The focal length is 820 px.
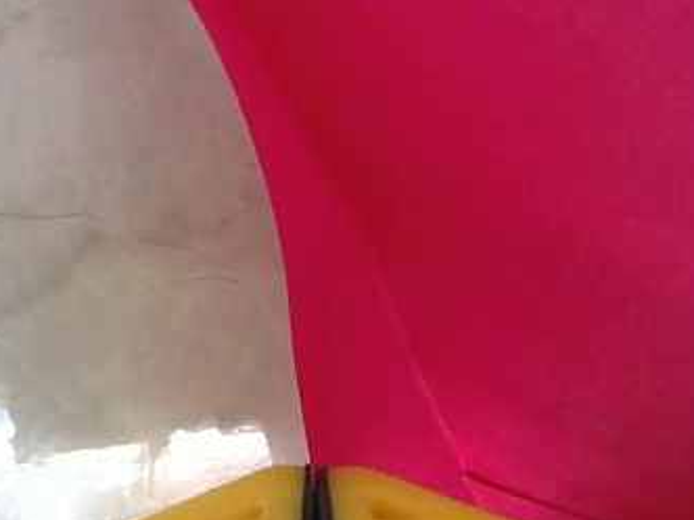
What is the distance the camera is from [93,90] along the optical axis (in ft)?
0.34

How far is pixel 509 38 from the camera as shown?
109 mm

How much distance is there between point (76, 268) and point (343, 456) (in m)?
0.05

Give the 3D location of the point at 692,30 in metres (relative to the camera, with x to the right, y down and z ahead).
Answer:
(0.047, -0.031, 0.110)

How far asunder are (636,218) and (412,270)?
33mm

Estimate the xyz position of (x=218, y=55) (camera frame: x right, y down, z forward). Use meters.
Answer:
(-0.017, -0.027, 0.105)

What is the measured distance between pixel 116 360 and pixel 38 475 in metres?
0.02

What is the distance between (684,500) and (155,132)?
0.10 metres

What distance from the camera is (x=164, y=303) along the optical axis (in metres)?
0.11

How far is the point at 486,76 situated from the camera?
0.11m

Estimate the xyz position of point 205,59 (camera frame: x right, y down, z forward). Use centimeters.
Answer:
(-1.8, -2.6, 10.5)

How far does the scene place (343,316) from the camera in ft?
0.39

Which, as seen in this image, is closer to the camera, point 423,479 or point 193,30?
point 193,30

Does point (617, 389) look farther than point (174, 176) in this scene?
Yes

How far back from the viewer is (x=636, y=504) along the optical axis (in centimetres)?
13.5

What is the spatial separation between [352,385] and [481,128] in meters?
0.04

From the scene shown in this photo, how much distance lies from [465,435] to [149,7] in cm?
7.8

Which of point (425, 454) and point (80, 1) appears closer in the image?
point (80, 1)

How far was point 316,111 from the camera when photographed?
0.11m

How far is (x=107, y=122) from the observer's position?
10.4 cm

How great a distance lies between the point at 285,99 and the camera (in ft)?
0.36
